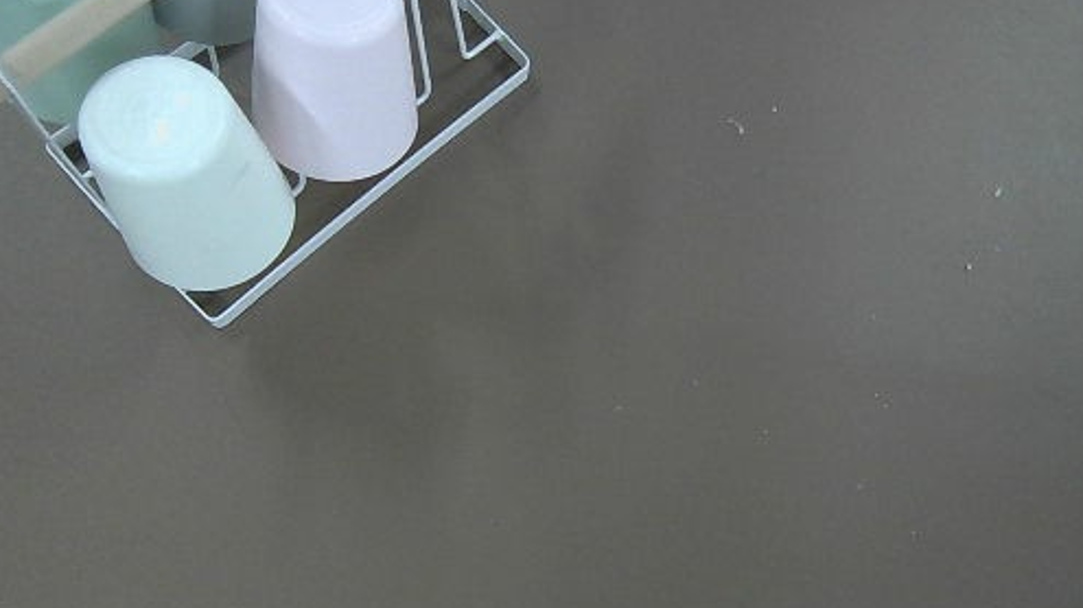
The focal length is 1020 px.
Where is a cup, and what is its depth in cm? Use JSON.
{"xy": [202, 204], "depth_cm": 40.7}
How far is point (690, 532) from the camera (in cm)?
54.7
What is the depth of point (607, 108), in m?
0.60
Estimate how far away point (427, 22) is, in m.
0.59
